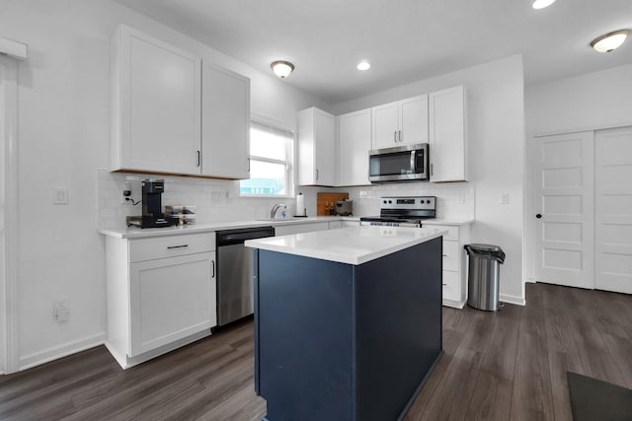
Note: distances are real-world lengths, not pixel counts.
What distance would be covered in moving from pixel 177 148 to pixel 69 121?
0.73m

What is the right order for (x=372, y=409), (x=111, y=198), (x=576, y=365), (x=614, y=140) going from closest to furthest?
(x=372, y=409)
(x=576, y=365)
(x=111, y=198)
(x=614, y=140)

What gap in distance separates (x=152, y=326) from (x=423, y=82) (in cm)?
404

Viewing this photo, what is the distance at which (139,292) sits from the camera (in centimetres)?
195

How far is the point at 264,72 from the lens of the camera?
11.8ft

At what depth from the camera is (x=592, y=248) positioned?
366cm

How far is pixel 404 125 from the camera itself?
144 inches

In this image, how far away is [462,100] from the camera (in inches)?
127

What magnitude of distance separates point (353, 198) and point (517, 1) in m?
2.92

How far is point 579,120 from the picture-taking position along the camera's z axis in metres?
3.71

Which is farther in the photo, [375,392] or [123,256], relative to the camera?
[123,256]

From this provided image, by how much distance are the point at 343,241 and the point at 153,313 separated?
1513 millimetres

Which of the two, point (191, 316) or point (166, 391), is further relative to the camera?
point (191, 316)

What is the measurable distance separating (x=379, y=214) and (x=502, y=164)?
64.4 inches

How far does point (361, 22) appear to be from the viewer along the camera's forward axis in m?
2.61

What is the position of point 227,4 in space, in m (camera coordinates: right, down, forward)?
(-0.72, -1.69, 2.36)

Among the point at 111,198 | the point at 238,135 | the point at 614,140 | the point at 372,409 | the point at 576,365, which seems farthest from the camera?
the point at 614,140

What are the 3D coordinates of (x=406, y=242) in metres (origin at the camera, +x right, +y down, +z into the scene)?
(0.43, 0.15, 1.38)

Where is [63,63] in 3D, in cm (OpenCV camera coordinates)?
(-184, -107, 210)

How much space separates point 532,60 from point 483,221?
1907 mm

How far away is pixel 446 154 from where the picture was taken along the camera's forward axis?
337 centimetres

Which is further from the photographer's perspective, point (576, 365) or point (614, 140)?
point (614, 140)

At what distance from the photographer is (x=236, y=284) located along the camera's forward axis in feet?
8.34
